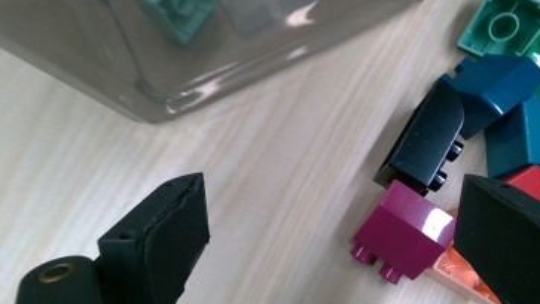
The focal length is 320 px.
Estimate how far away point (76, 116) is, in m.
0.177
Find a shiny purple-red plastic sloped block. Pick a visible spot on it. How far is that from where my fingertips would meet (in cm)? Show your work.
Where the fingertips would meet: pixel (330, 197), depth ≈ 11.4 cm
Shiny purple-red plastic sloped block: pixel (405, 234), depth ≈ 13.2 cm
Forward = object depth - fingertip depth = 13.2 - 11.4 = 1.8 cm
Right of the fingertips ≈ 3.2 cm
Down from the fingertips ≈ 1.7 cm
Distance = √(forward² + right² + down²) = √(1.8² + 3.2² + 1.7²) = 4.0 cm
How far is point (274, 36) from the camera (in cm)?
18.6
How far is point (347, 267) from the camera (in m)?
0.157
